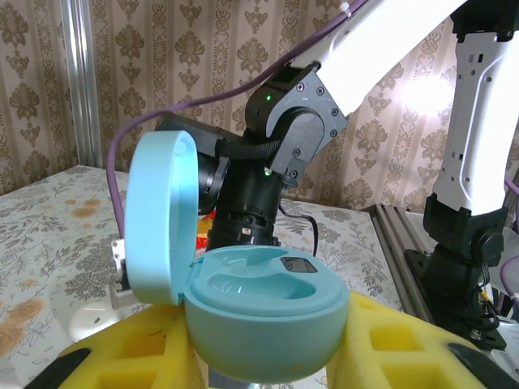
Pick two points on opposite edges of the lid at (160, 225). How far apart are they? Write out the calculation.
True size ≈ 3.6 cm
Edge pixels: (157, 302), (165, 131)
Size in pixels = sqrt((165 - 157)^2 + (302 - 131)^2) = 171 px
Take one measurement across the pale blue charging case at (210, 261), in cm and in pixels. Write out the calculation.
True size ≈ 5.3 cm
Edge pixels: (129, 184), (321, 367)
Size in pixels = sqrt((321 - 129)^2 + (367 - 184)^2) = 265 px
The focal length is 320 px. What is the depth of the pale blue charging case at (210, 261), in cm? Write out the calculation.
Depth = focal length * true size / size in pixels = 320 * 5.3 / 265 = 6.4 cm
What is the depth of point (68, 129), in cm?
74.8
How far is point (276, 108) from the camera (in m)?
0.241
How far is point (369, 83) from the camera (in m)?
0.262
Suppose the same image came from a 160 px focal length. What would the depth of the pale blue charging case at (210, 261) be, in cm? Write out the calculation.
Depth = focal length * true size / size in pixels = 160 * 5.3 / 265 = 3.2 cm
